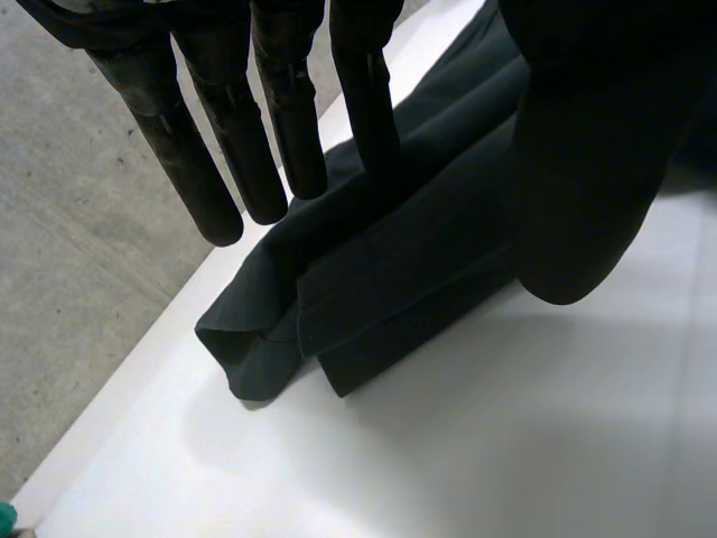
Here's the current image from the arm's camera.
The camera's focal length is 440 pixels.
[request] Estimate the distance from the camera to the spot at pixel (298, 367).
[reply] 21.0 cm
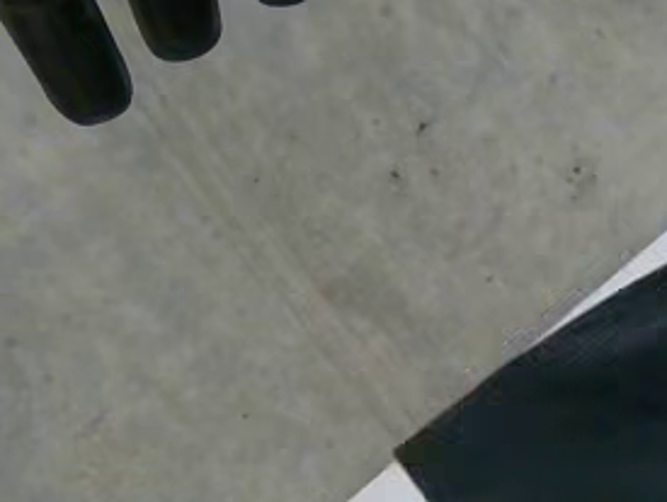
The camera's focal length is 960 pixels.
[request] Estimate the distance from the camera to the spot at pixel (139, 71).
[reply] 63.4 cm
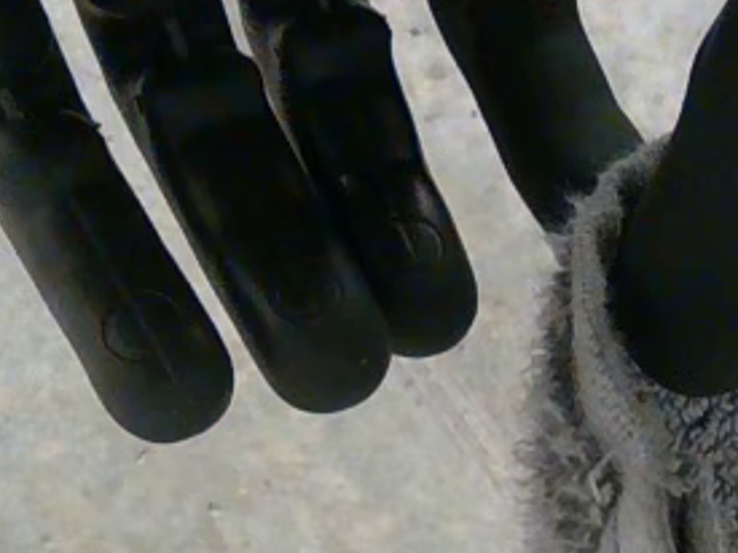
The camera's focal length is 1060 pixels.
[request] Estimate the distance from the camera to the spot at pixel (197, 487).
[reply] 61.9 cm
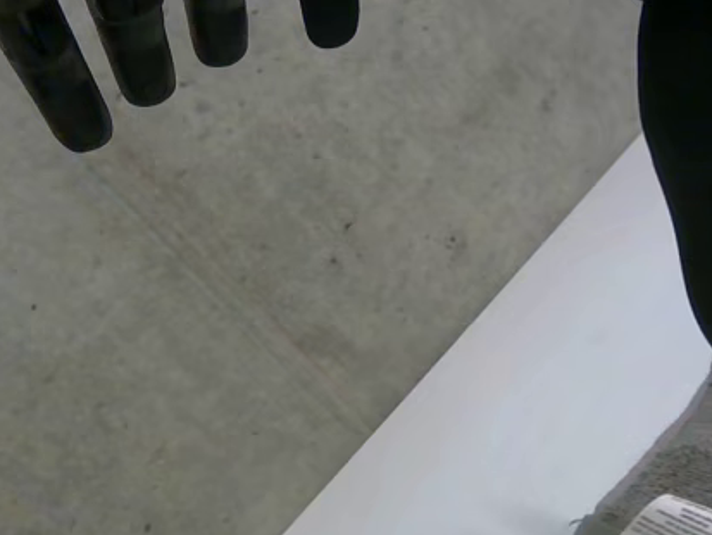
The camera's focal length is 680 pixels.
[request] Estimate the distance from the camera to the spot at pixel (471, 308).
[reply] 73.5 cm
